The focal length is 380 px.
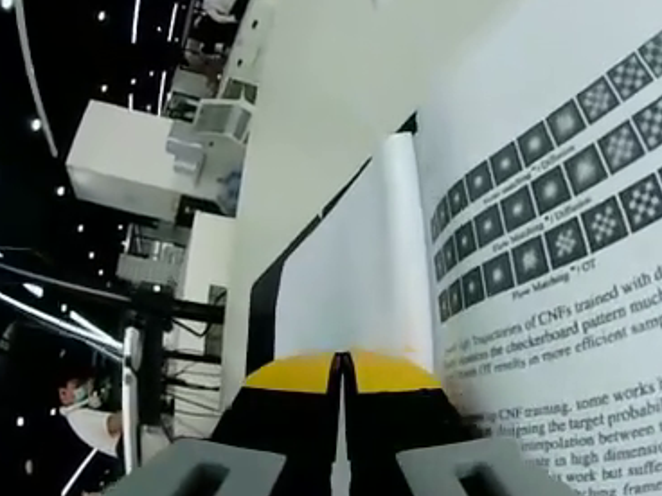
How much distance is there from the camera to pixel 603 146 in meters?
0.060

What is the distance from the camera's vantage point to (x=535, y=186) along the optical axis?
76 mm

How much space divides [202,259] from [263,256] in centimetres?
161.8

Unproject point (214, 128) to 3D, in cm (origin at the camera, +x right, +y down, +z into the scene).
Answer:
(-102.4, -102.4, 309.6)

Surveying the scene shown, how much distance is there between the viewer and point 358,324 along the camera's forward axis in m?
0.150

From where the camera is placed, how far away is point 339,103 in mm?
245

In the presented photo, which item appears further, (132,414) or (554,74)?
(132,414)

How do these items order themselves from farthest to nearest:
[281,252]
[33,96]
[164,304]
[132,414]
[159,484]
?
[33,96], [164,304], [132,414], [281,252], [159,484]

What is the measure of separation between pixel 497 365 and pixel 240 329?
38.2 centimetres

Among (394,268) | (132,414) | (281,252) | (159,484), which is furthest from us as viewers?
(132,414)

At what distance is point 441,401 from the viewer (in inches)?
3.25

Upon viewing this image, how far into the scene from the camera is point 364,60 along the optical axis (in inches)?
8.52

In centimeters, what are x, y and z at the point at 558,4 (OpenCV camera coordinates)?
(5.9, -5.9, 6.9)

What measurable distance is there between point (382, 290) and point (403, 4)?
0.156 metres

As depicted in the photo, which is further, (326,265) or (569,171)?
(326,265)

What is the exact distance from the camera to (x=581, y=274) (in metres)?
0.062

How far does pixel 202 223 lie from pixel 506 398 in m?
1.979

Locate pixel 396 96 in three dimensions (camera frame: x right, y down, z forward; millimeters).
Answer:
(32, -73, 171)

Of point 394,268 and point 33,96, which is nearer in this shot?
point 394,268

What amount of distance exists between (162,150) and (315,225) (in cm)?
425.3

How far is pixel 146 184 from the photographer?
378.7 cm

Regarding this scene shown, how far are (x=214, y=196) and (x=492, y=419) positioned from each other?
4096 millimetres

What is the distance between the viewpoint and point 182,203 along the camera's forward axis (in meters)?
4.123
